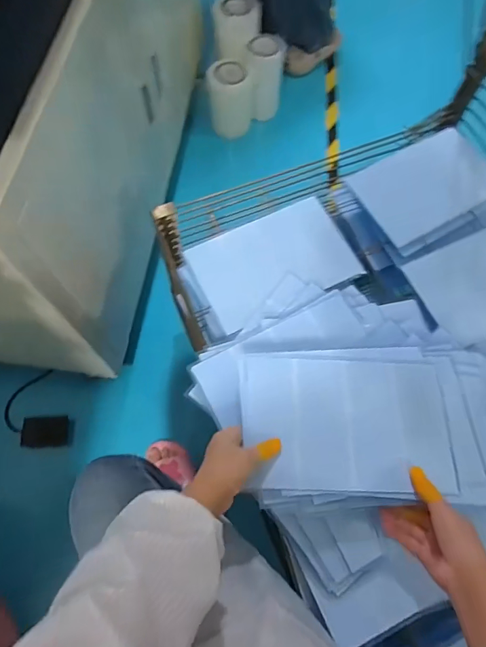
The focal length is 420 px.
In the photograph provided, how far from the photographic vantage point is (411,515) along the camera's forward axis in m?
0.543

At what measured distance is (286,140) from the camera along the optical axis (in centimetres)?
149.1

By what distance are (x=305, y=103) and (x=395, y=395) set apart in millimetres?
1313

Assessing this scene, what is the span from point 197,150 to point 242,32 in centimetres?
50.0

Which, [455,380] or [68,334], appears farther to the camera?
[68,334]

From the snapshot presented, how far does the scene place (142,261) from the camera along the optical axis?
1.085m

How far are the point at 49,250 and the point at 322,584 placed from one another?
597mm

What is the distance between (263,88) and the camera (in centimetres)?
140.9

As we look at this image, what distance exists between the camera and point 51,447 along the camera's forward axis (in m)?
1.066

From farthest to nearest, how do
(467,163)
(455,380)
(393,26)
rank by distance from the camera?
(393,26)
(467,163)
(455,380)

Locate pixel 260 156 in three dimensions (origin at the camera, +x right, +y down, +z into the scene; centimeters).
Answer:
(6.0, -58.2, 146.6)

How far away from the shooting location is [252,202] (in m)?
0.829

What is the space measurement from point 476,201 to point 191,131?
1.005 m

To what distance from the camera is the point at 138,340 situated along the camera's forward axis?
1108mm

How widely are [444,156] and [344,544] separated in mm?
737

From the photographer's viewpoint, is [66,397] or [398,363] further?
[66,397]

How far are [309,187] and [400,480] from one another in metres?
0.567

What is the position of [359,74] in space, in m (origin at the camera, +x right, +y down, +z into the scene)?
(0.421, -0.901, 1.524)

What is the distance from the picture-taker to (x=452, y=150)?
2.771 feet

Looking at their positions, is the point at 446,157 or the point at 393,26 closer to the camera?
the point at 446,157

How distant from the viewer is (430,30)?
1.243 m

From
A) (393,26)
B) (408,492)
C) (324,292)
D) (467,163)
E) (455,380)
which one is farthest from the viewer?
(393,26)

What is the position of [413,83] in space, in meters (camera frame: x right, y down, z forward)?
(0.553, -0.780, 1.369)
